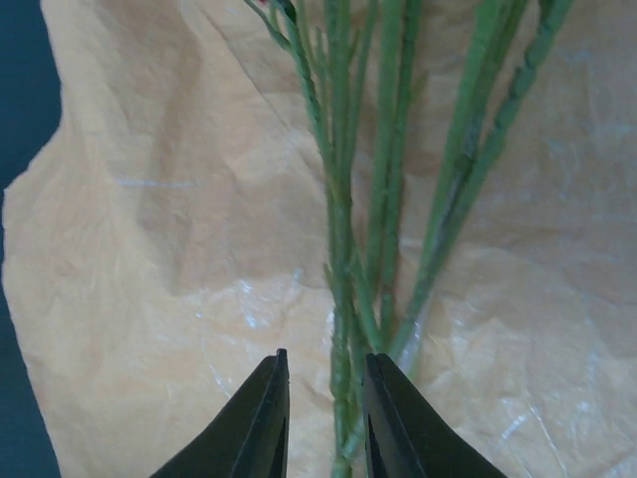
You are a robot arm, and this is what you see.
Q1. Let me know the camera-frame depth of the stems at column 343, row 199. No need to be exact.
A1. 16 cm

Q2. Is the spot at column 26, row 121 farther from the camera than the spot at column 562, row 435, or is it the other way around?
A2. the spot at column 26, row 121

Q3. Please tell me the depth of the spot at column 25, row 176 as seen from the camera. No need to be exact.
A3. 32 cm

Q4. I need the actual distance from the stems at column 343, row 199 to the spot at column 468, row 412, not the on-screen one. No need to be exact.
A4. 9 cm

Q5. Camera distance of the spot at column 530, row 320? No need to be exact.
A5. 13 cm

